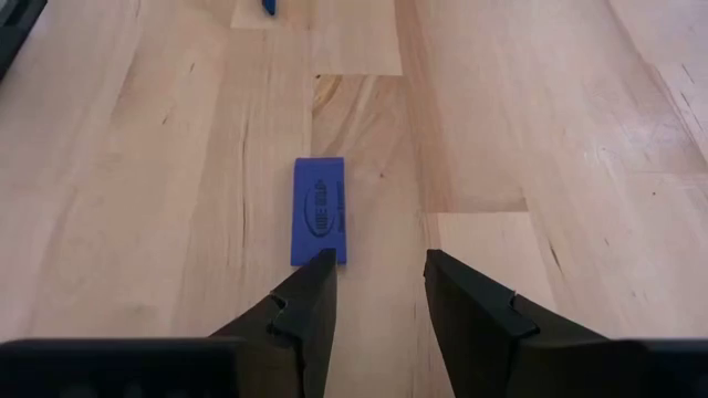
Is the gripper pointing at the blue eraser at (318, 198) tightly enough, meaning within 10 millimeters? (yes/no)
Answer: No.
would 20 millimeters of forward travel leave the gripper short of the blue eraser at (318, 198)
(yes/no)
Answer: Yes.
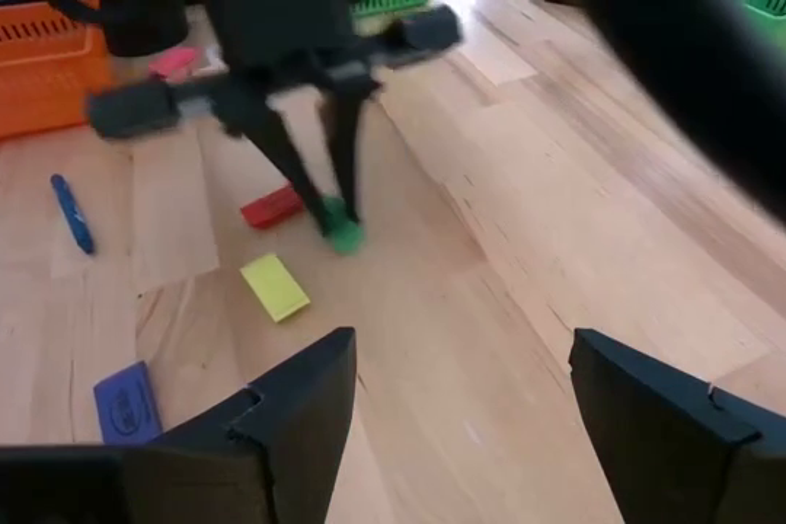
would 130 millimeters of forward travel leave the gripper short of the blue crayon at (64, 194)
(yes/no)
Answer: Yes.
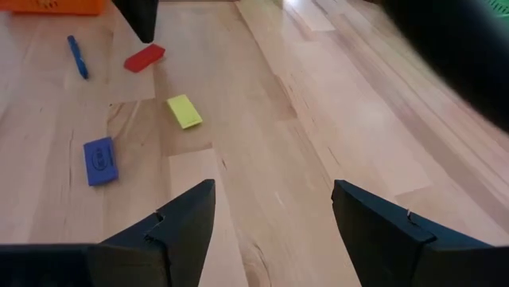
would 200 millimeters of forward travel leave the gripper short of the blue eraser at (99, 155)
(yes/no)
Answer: No.
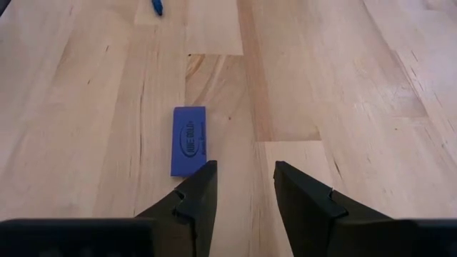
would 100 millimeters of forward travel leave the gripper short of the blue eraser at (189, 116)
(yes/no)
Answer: No.
